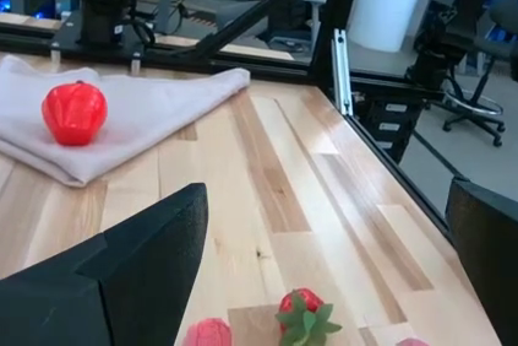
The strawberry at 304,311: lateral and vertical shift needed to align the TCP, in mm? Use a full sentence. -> Depth aside, aligning with the strawberry at 304,311 needs a move of 0 millimeters to the left and 138 millimeters down.
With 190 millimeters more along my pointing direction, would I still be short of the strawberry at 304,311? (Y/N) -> N
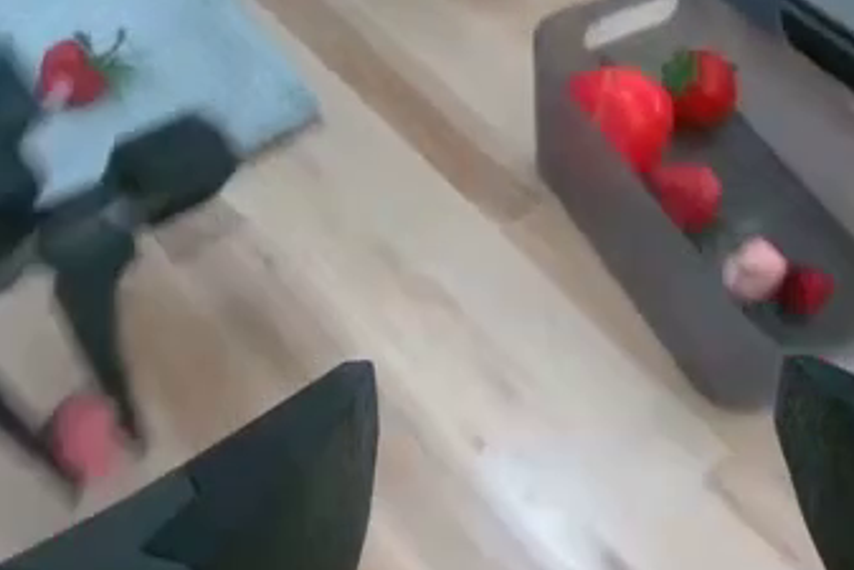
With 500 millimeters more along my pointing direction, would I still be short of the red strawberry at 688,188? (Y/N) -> N
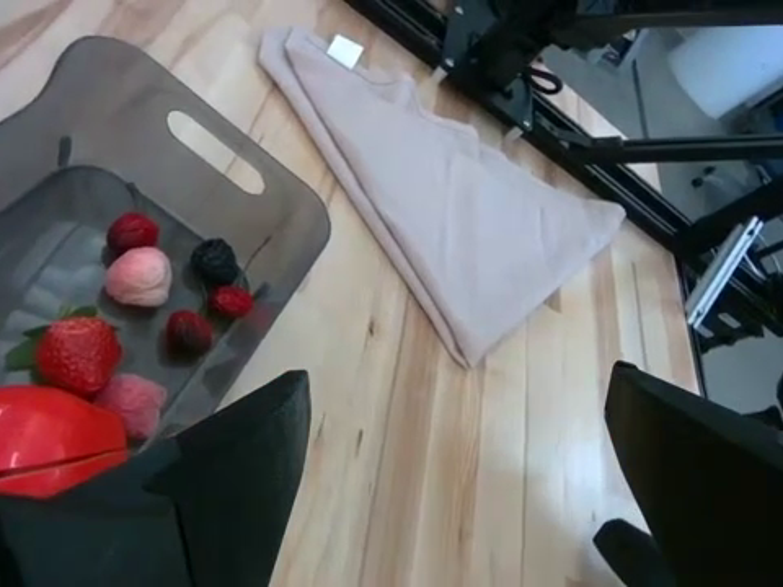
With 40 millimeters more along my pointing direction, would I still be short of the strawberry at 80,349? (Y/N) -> Y
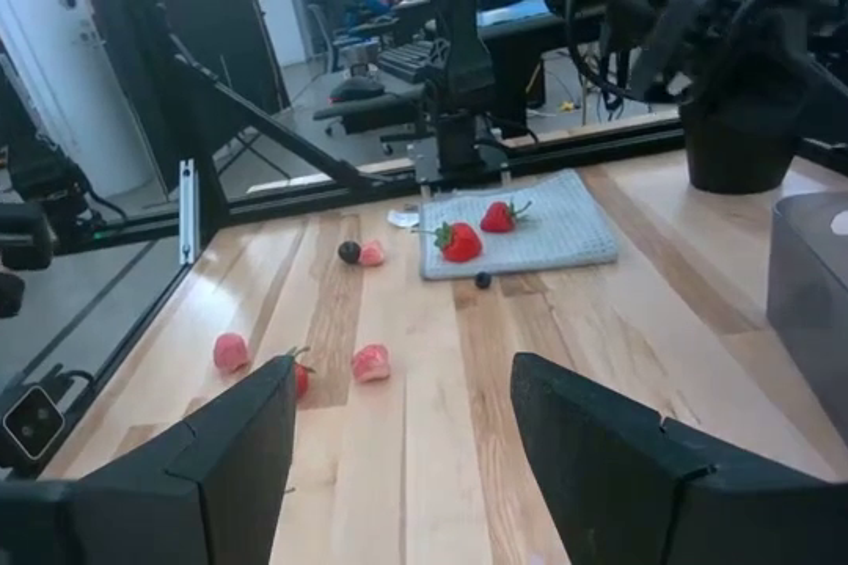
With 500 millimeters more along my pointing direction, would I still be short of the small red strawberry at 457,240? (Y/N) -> N
